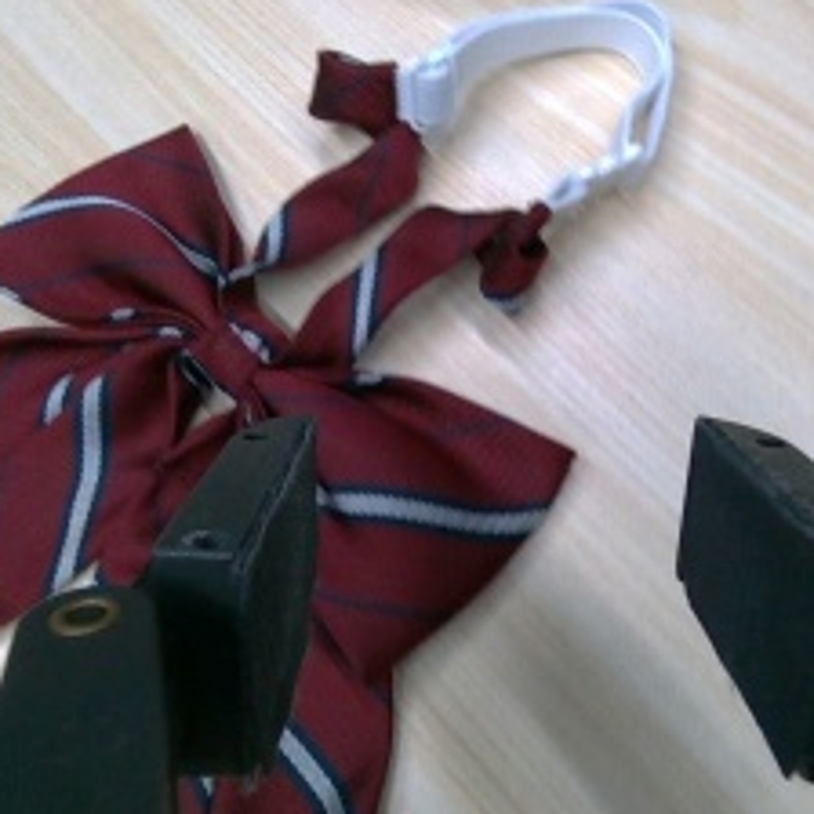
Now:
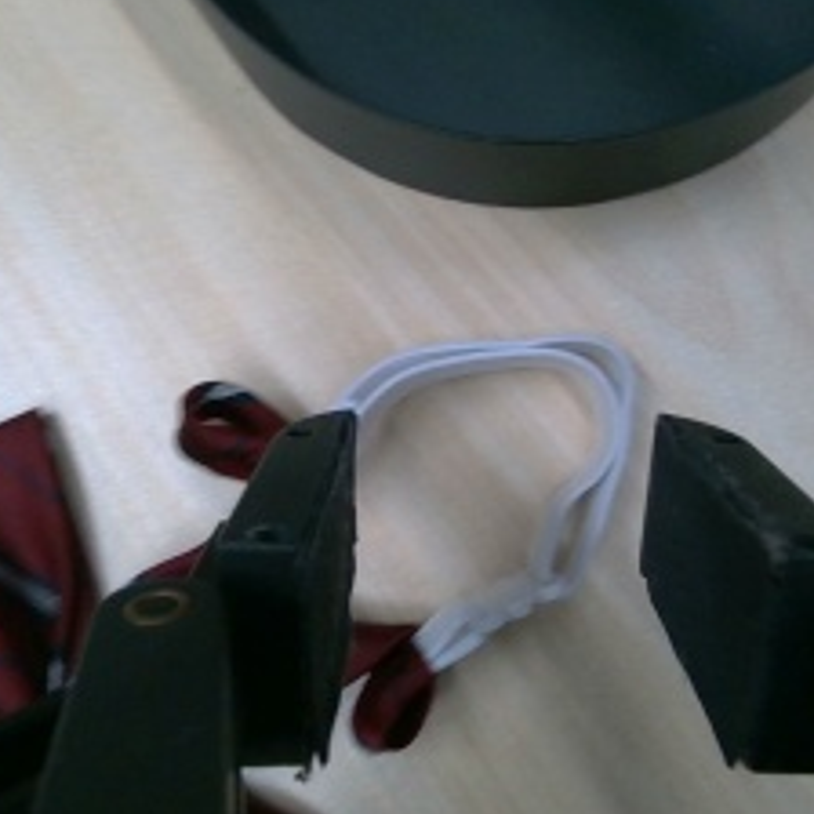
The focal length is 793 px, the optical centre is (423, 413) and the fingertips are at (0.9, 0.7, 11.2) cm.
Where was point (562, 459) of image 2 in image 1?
[621, 99]
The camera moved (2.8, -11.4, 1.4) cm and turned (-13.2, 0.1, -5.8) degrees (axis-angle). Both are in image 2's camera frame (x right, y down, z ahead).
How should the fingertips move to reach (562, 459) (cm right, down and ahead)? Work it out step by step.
In image 1: (621, 99)
Lens distortion: small
Corrected for the turn = (621, 99) rotated by (13.2, -0.1, 5.8) degrees = (690, -112)
Shift in y = -112 − 459 = -571 px
Pixels from centre = -112 − 413 = -525 px
Depth = (focal length × move down − pixels from centre × move ahead) / shift = (793 × (-11.4) − (-525) × 1.4) / (-571) = (-9040.2 − (-735)) / (-571) = -8305.2 / (-571) = 14.5 cm
Right of the camera = (x − centre x) × depth / focal length = (562 − 423) × 14.5 / 793 = 2.5 cm
Down from the camera = (y − centre y) × depth / focal length = (459 − 413) × 14.5 / 793 = 0.8 cm
Offset = (right, down, depth) − fingertips = (2.5, 0.8, 14.5) − (0.9, 0.7, 11.2) = (1.6, 0.1, 3.3) cm
If I closed now, would that point be between the fingertips? no
